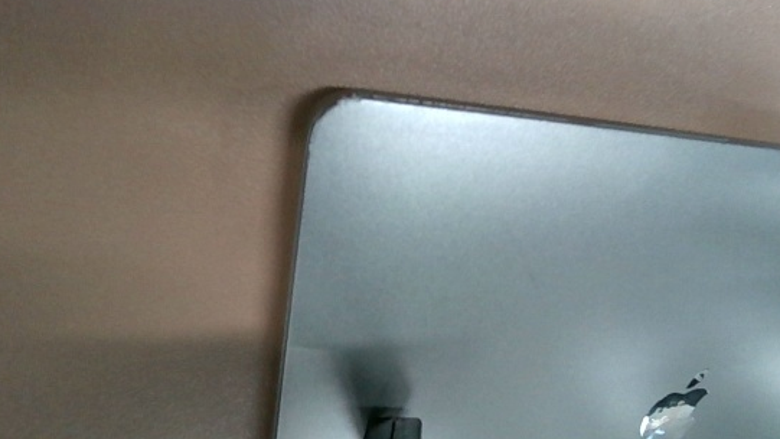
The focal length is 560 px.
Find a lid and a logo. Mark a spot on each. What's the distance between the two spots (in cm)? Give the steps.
Lid: pixel (542, 263), depth ≈ 16.3 cm
Logo: pixel (674, 412), depth ≈ 22.4 cm
Offset across the image ≈ 9.1 cm
Depth offset = 22.4 - 16.3 = 6.1 cm
Total distance = √(offset across the image² + depth offset²) = √(9.1² + 6.1²) = 11.0 cm
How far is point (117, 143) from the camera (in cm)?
11.4
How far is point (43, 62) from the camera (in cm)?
10.3
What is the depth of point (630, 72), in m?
0.154
